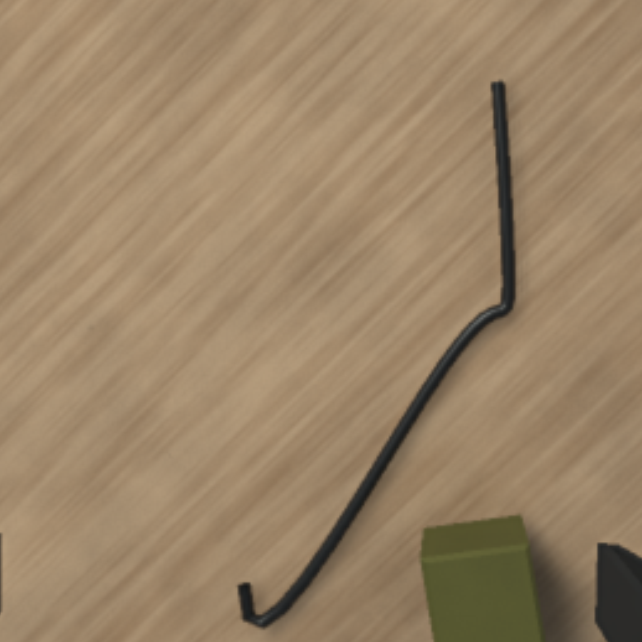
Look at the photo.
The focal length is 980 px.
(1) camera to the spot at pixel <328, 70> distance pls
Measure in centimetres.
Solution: 35.8 centimetres
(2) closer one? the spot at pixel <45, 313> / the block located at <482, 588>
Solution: The block located at <482, 588>
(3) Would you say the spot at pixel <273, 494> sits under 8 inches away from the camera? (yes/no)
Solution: No
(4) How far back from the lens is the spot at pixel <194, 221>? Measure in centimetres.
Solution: 36.8 centimetres
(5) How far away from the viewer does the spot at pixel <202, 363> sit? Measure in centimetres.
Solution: 37.0 centimetres
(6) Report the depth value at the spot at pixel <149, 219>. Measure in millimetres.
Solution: 370 millimetres
